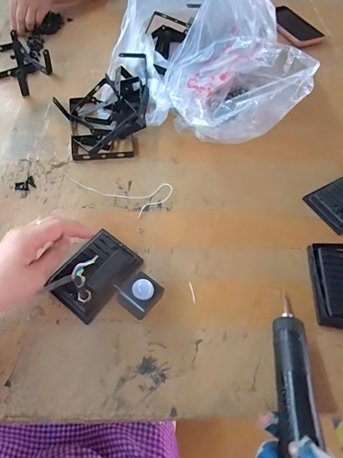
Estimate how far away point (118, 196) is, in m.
0.474
